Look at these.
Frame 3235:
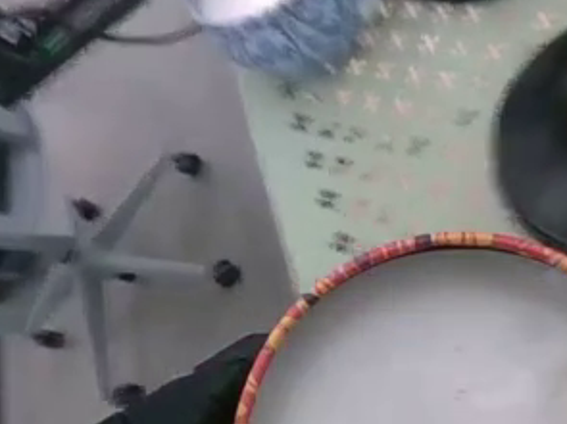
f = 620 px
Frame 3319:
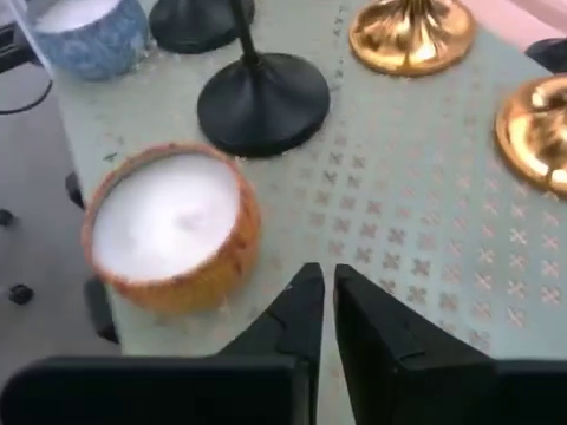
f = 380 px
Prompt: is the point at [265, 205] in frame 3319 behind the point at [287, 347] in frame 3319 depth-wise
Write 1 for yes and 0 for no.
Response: 1

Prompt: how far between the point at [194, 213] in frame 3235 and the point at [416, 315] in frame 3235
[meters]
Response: About 1.636 m.

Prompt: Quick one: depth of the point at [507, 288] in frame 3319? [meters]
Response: Roughly 0.136 m from the viewpoint.

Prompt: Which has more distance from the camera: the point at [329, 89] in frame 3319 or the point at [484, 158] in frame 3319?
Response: My answer is the point at [329, 89] in frame 3319.

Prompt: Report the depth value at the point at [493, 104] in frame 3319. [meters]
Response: 0.179 m.

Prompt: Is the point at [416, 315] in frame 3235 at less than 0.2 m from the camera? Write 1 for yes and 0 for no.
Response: 1

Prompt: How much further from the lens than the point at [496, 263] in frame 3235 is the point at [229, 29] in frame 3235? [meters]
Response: The point at [229, 29] in frame 3235 is farther by 0.116 m.

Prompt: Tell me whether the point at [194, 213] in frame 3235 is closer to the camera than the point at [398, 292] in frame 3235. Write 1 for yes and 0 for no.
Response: 0

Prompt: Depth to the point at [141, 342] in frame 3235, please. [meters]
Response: Close to 1.643 m.

